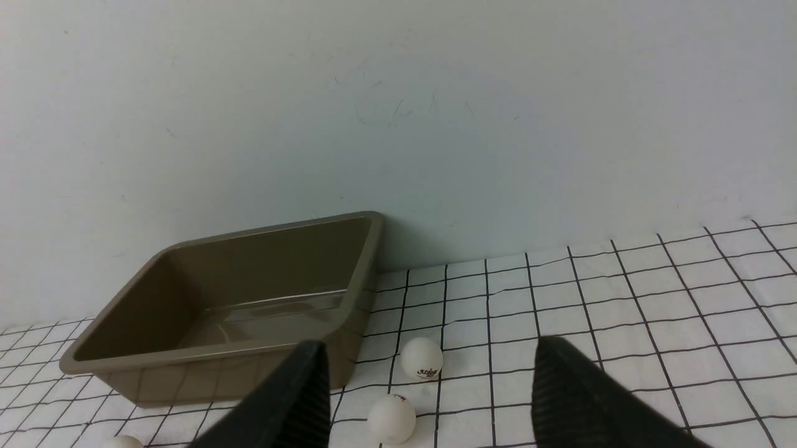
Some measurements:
grip width for the plain ball at column 421, row 353: 40 mm
viewer distance to the plain ball at column 421, row 353: 523 mm
